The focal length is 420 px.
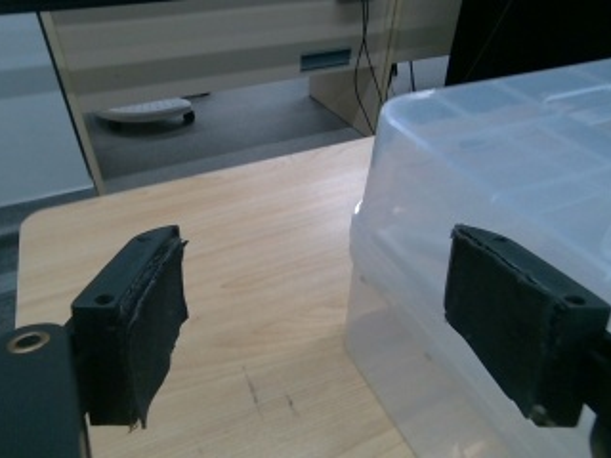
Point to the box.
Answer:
(535, 161)

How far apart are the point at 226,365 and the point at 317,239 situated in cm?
15.8

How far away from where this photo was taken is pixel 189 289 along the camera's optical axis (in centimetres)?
34.8

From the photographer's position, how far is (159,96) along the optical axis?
134.5cm

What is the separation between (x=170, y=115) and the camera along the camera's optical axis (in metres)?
1.842

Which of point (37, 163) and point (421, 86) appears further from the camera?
point (421, 86)

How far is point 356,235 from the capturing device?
252 mm

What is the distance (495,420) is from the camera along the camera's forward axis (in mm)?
181

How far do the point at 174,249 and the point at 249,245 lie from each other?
1.001ft

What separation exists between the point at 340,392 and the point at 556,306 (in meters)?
0.234

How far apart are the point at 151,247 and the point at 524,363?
0.250ft

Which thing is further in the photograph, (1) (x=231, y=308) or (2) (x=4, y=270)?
(2) (x=4, y=270)

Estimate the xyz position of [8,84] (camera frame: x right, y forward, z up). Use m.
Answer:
(-0.831, 1.088, 0.405)

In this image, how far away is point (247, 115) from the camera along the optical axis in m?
2.015

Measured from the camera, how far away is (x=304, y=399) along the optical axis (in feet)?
0.912

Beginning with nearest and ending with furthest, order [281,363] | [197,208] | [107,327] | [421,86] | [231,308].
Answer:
[107,327] → [281,363] → [231,308] → [197,208] → [421,86]

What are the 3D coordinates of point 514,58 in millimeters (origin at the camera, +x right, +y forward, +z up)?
(650, 1344, 535)

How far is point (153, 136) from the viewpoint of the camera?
1.817m
